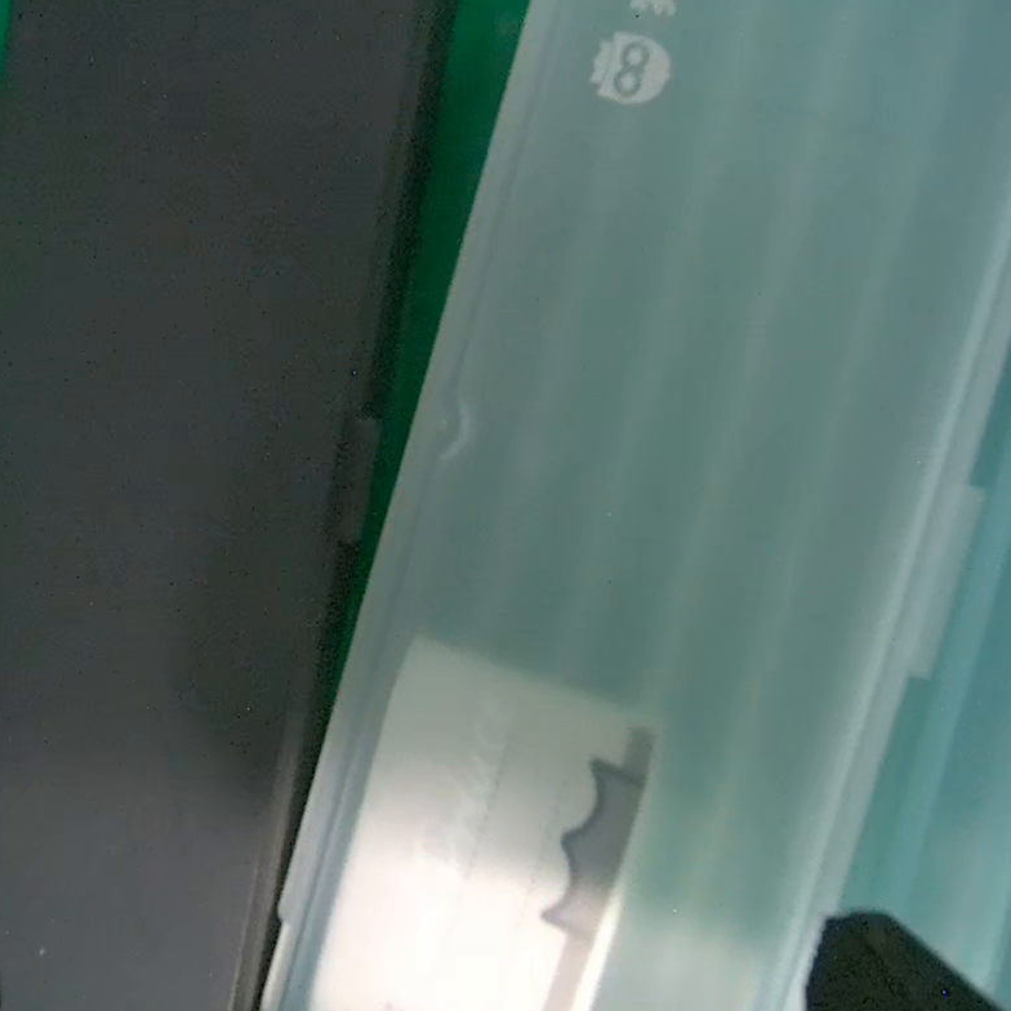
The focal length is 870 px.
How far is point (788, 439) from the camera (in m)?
0.121
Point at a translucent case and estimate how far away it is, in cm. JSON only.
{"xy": [720, 415], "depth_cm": 12.2}
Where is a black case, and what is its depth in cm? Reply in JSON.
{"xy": [168, 351], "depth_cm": 13.4}
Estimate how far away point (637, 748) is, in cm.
12.3
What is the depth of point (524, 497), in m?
0.128
